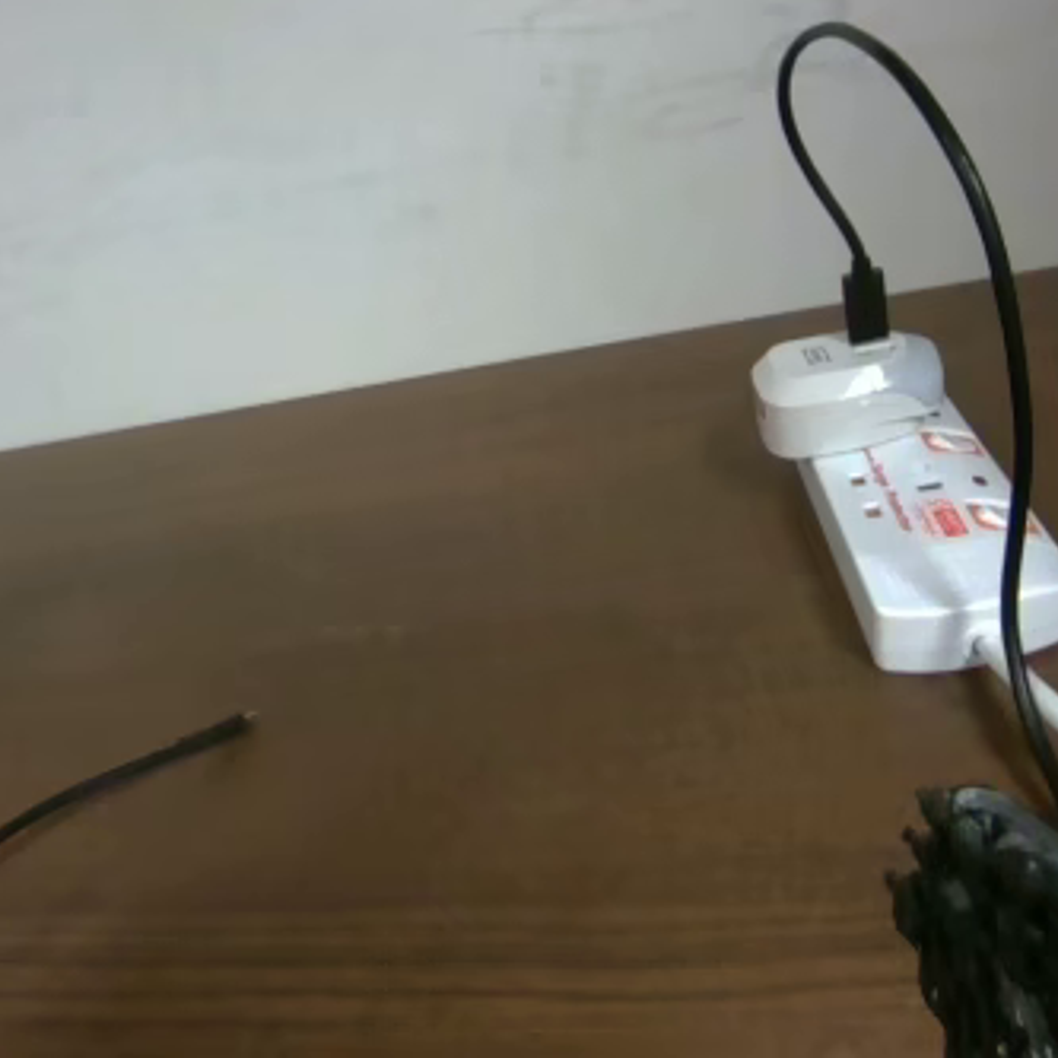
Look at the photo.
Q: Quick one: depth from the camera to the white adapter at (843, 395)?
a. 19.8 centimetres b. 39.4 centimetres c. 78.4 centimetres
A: b
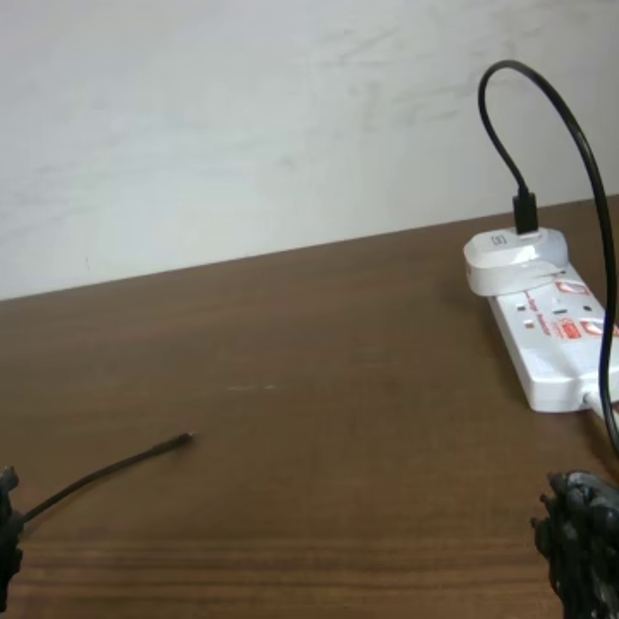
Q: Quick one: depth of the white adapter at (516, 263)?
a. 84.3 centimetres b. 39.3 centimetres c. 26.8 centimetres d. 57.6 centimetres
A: b
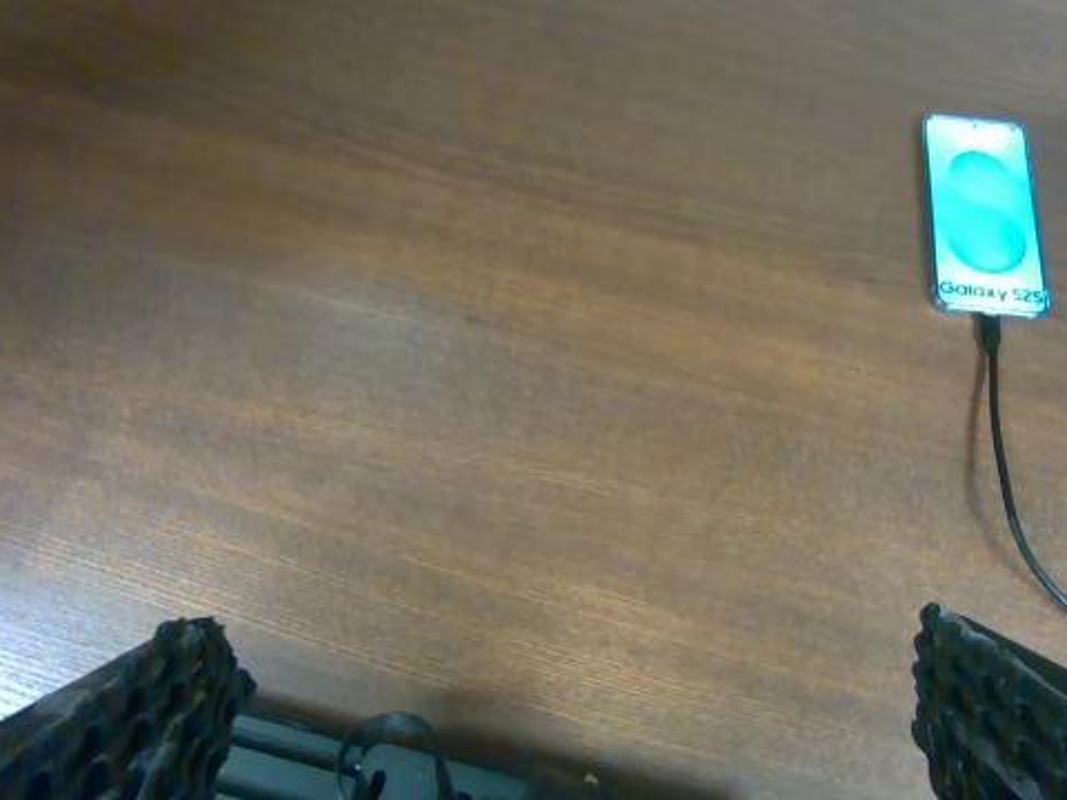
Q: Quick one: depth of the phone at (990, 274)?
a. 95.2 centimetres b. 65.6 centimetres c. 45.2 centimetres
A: c
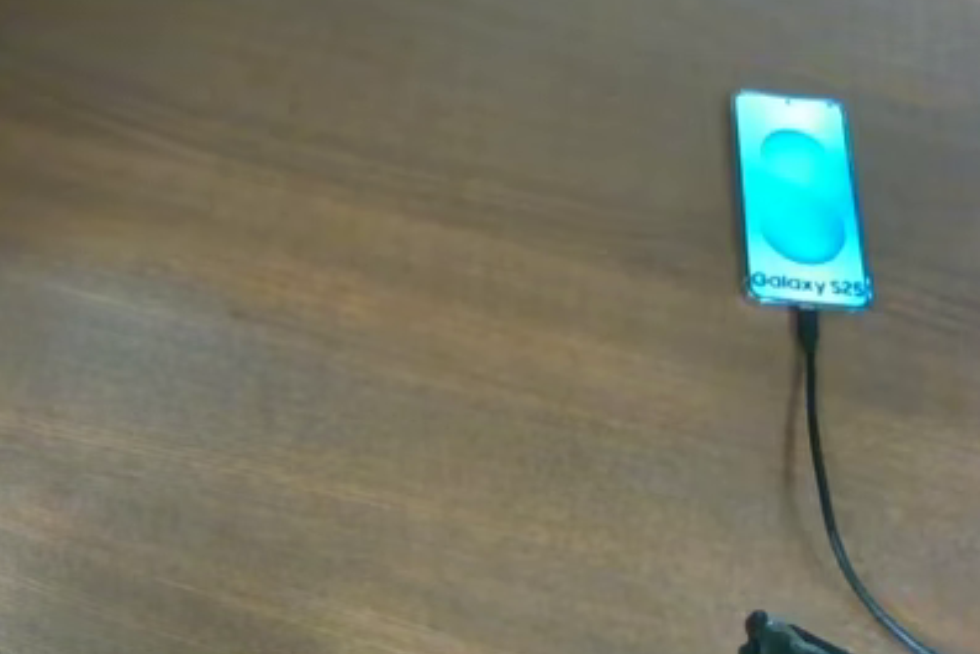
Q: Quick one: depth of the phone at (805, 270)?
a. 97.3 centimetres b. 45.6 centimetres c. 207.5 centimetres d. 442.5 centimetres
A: b
